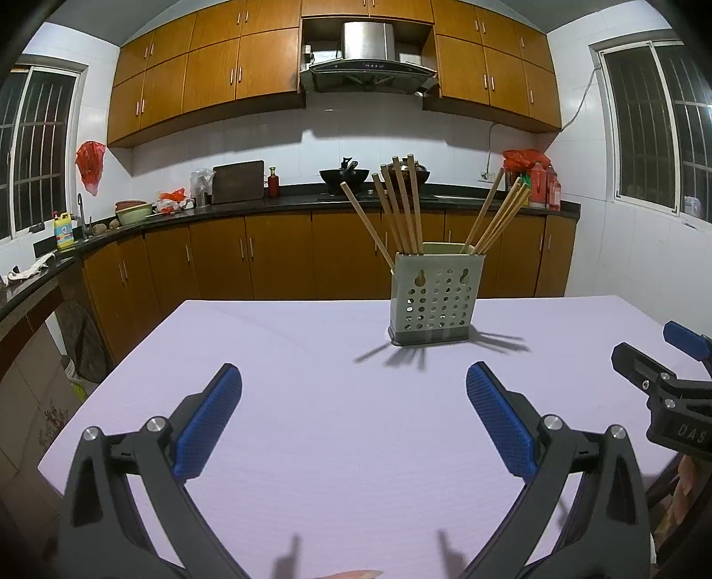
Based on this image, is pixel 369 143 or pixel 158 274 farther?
pixel 369 143

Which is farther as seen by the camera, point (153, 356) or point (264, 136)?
point (264, 136)

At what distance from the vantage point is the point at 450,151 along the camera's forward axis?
188.3 centimetres

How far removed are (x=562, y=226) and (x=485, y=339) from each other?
72.52 inches

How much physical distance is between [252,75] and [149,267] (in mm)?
1435

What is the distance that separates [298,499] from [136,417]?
23.5 centimetres

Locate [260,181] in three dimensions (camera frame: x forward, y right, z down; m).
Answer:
(1.828, -0.704, -0.813)

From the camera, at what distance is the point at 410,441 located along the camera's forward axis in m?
0.245

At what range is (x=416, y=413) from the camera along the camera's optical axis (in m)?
0.281

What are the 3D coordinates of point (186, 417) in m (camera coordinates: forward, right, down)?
(0.071, -0.056, 0.042)

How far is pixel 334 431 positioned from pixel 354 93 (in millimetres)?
2171

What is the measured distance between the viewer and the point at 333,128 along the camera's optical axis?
69.91 inches

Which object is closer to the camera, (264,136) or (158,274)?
(158,274)

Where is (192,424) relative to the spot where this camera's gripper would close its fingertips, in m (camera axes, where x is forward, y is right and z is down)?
(-0.061, -0.053, 0.008)

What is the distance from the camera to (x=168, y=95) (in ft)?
3.958

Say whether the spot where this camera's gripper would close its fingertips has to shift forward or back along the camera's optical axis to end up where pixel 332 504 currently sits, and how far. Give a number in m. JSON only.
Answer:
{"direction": "forward", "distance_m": 0.048}

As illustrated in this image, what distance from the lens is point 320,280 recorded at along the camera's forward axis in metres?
1.587

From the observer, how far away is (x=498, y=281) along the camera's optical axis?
1682mm

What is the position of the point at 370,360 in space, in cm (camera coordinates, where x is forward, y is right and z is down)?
(38.0, 2.1, 9.8)

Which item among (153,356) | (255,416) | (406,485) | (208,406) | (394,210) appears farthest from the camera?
(153,356)

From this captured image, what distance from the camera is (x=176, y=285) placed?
1.519 meters

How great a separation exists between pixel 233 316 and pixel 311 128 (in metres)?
1.788

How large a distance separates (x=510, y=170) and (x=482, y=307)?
197.3 centimetres

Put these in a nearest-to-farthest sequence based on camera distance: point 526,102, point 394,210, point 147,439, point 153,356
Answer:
point 147,439 → point 394,210 → point 153,356 → point 526,102

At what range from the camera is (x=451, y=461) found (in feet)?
0.708

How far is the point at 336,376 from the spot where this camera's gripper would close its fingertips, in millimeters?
232

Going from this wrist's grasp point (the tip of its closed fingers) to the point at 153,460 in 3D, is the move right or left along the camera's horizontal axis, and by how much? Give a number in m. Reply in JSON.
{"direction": "left", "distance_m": 0.055}
